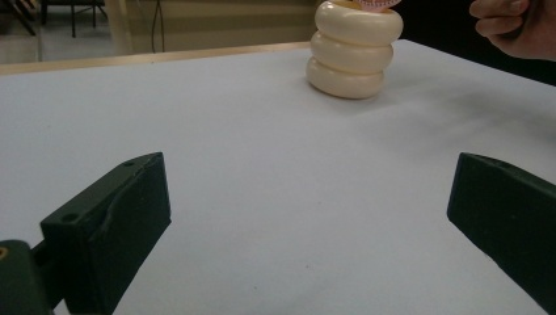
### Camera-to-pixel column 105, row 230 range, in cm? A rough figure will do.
6 centimeters

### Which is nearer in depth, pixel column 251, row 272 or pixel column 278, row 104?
pixel column 251, row 272

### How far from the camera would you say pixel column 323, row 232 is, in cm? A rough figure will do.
18 centimeters

